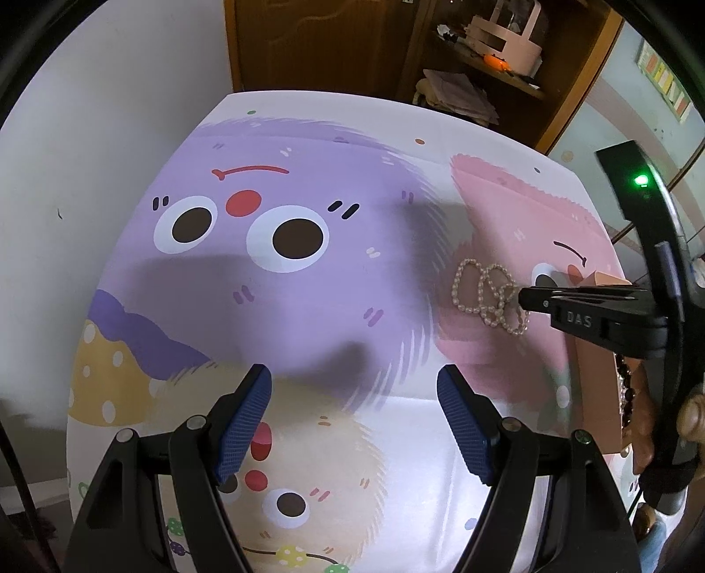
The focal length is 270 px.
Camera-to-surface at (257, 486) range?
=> 5.3 inches.
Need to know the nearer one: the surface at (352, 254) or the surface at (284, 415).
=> The surface at (284, 415).
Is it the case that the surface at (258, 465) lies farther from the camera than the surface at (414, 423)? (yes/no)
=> No.
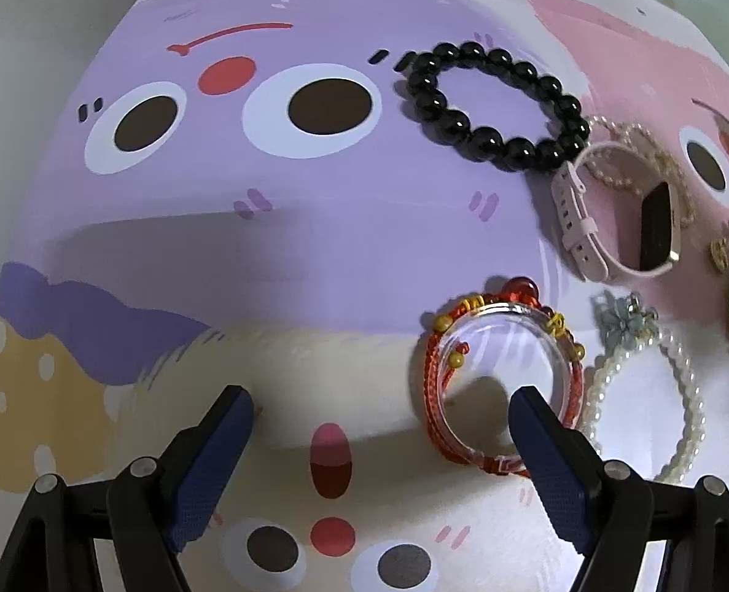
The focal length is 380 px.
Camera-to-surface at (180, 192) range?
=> 5.9 inches.
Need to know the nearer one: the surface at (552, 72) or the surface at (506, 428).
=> The surface at (506, 428).
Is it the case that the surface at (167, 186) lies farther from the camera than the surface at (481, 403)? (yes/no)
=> Yes.
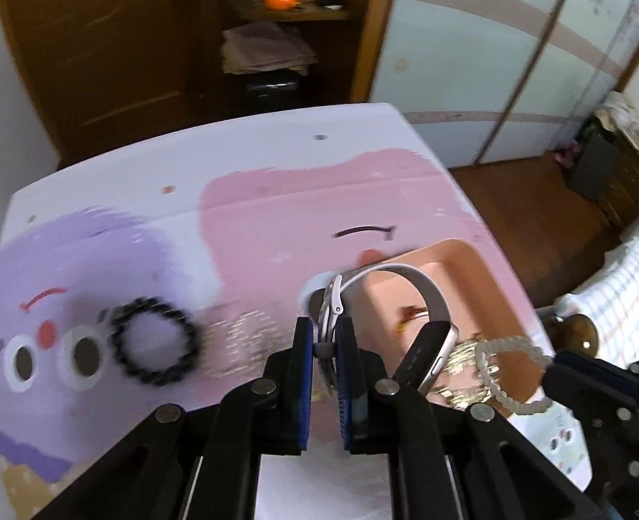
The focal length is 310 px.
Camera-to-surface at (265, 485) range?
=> 8.0 inches.
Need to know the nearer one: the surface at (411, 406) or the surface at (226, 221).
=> The surface at (411, 406).
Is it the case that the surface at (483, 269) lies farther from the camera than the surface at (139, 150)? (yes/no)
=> No.
